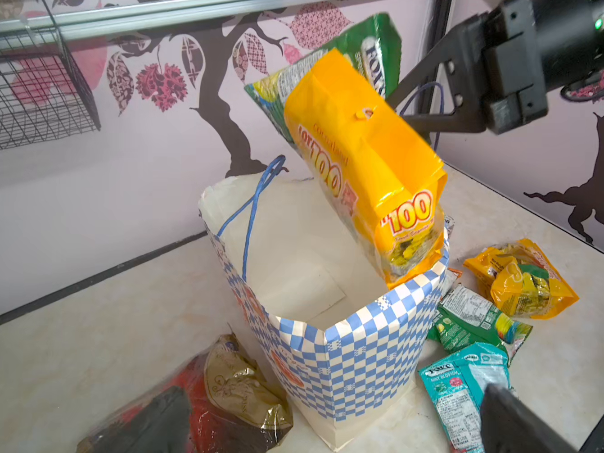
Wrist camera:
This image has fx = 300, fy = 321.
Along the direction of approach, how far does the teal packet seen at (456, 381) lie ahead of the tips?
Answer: Around 24.4 centimeters
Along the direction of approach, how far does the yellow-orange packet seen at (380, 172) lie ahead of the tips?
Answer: Around 11.8 centimeters
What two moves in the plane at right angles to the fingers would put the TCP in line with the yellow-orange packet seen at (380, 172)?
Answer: 3.2 centimeters right / 3.6 centimeters up
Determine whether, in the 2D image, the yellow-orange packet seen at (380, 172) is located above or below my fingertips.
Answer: Above
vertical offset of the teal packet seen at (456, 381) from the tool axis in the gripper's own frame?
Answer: 29.6 centimeters down
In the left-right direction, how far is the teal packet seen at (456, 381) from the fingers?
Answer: 18.8 centimeters right
